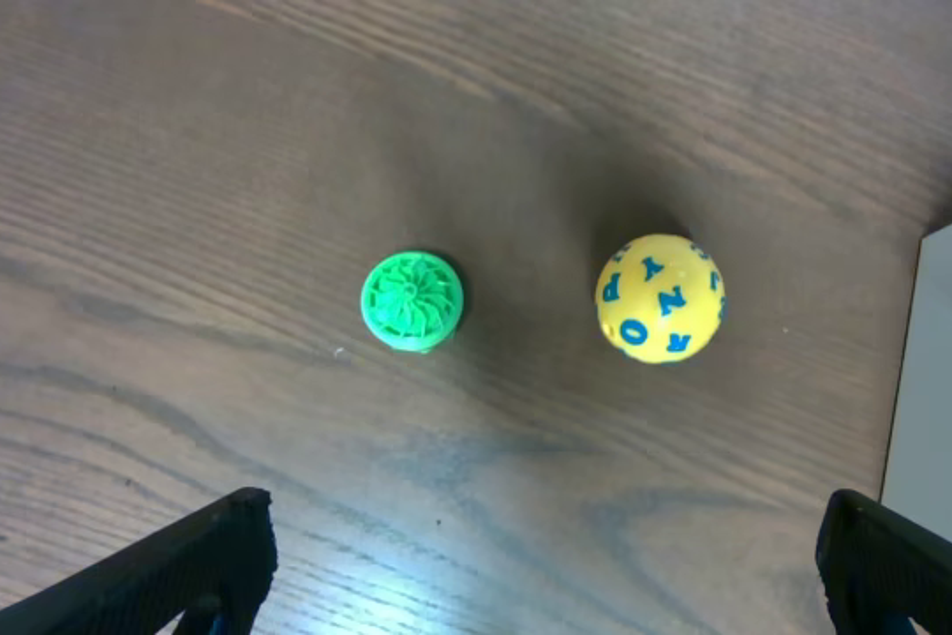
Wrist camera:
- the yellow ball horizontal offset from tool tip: 57 millimetres to the right
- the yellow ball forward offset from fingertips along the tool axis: 172 millimetres
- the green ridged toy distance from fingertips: 212 millimetres
